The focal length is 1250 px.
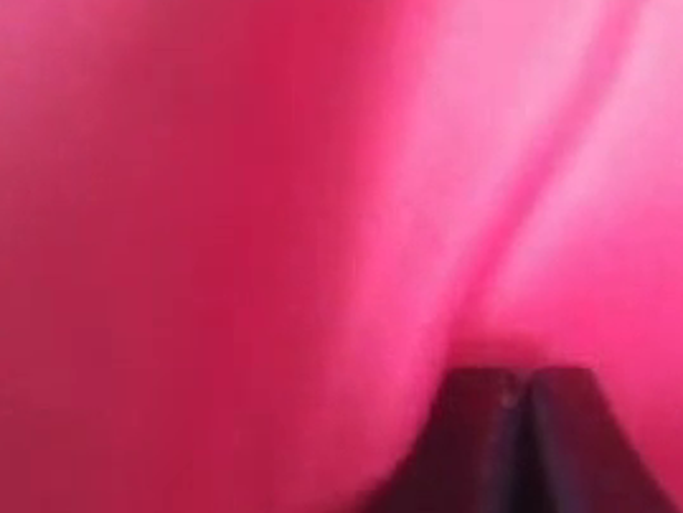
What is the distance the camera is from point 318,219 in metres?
0.11

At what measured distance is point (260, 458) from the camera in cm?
11.6

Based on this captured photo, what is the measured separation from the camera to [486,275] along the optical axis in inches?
4.55

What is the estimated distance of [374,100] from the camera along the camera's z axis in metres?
0.11

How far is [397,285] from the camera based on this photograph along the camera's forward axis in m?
0.11

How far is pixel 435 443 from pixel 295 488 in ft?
0.06

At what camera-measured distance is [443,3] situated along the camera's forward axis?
0.356 ft

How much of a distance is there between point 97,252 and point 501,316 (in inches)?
1.45

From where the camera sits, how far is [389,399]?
0.11 metres

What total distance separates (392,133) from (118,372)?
3.3 cm

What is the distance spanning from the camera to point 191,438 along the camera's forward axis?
11.8 centimetres

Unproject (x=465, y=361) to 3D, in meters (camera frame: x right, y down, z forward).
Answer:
(0.012, 0.010, 0.117)

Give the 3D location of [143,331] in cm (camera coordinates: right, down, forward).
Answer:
(-1.7, 0.6, 11.8)

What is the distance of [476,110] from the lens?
110 mm

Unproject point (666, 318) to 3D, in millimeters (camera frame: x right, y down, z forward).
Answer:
(31, 6, 117)

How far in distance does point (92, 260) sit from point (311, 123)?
2.3 centimetres
